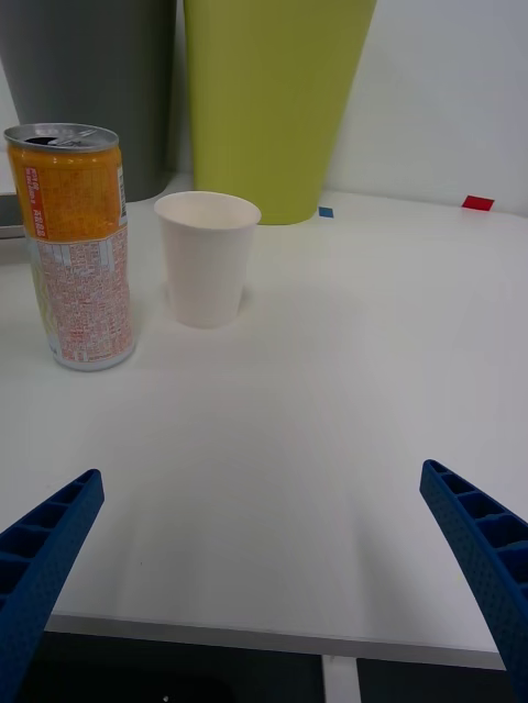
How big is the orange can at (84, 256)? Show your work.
Physical size: about 13.8 cm
Edges: (58, 123), (107, 367)
Apparent size = sqrt((107 - 58)^2 + (367 - 123)^2) = 249 px
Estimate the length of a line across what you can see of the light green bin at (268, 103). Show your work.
Physical size: about 16.6 cm
Edges: (190, 112), (342, 112)
Apparent size = 342 - 190 = 152 px
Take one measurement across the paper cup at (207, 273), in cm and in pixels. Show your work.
Physical size: about 9.9 cm
Edges: (207, 192), (207, 326)
Apparent size = 326 - 192 = 134 px
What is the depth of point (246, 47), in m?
0.392
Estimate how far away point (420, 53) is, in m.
0.542
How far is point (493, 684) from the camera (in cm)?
17.6
